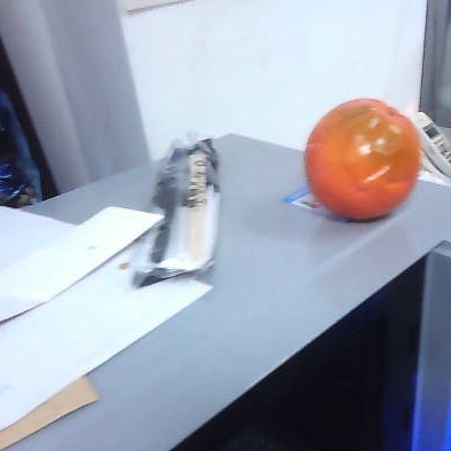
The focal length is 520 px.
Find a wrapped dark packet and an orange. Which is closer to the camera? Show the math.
Wrapped dark packet: pixel (180, 210), depth ≈ 36.8 cm
Orange: pixel (362, 158), depth ≈ 31.3 cm
Depths: 31.3 < 36.8
Closer: orange
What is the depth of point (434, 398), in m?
0.376
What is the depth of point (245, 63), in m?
0.684
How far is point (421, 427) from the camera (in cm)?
40.0
